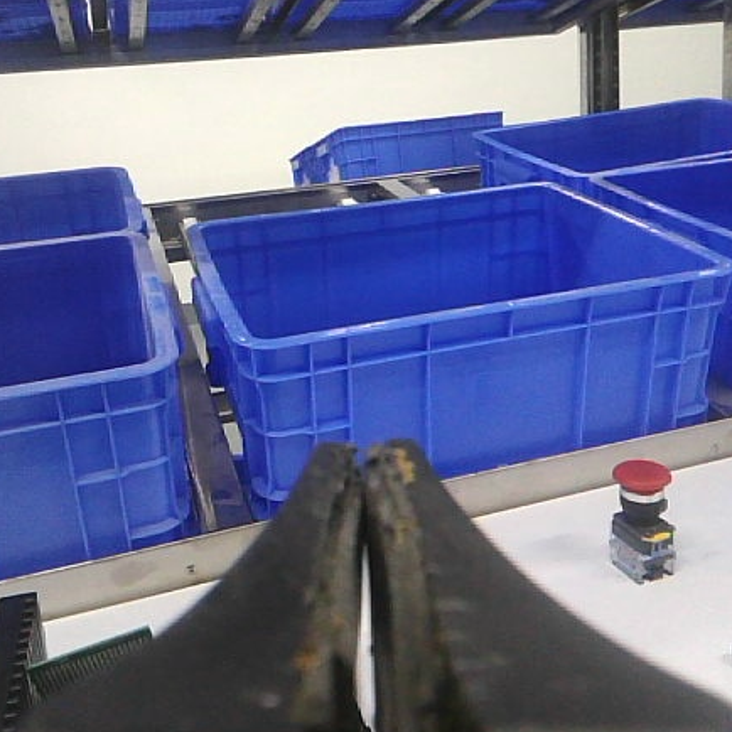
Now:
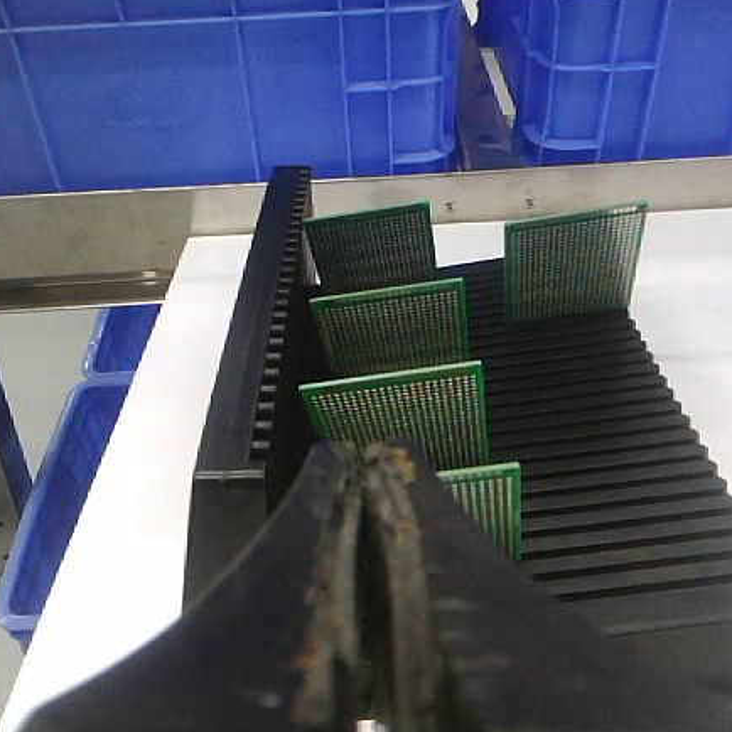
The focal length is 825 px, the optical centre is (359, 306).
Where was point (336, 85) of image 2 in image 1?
[65, 480]
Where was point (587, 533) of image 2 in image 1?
out of view
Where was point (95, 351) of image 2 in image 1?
out of view
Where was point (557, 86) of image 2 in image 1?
[273, 448]
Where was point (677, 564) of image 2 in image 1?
out of view
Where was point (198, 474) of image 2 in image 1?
out of view
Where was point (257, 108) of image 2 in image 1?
out of view
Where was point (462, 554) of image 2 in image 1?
on the gripper
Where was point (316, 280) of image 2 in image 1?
hidden
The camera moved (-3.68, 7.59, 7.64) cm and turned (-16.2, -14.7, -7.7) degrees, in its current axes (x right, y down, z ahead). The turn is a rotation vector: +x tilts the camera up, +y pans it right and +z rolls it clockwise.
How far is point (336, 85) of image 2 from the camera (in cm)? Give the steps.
Same point in image 1: (65, 480)
Lens distortion: small
Without the rotation = (65, 480) rotated by (16.2, 14.7, 7.7) degrees = (287, 216)
Parallax in y = 216 − 85 = 131 px
Pixels from centre = 216 − 306 = -90 px
Depth = (focal length × move down − pixels from centre × move ahead) ÷ parallax = (825 × 7.59 − (-90) × 7.64) ÷ 131 = (6261.75 − (-687.6)) ÷ 131 = 6949.35 ÷ 131 = 53.0 cm
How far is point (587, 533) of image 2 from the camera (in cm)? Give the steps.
Same point in image 1: out of view, so can't triangulate
Depth by eye ≈ 29.0 cm
